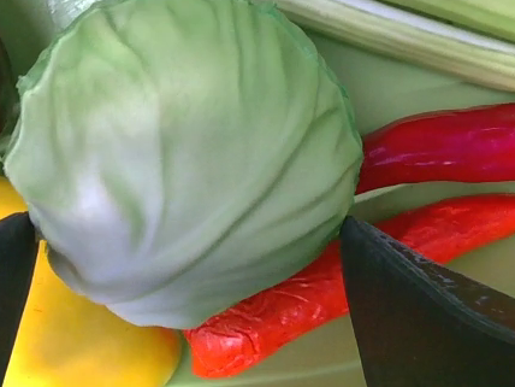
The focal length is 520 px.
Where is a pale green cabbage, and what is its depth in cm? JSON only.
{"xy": [182, 151], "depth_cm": 11.4}
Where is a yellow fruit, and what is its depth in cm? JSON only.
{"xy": [75, 357], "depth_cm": 17.1}
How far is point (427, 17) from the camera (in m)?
0.16
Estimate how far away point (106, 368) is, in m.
0.18
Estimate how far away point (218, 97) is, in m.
0.12
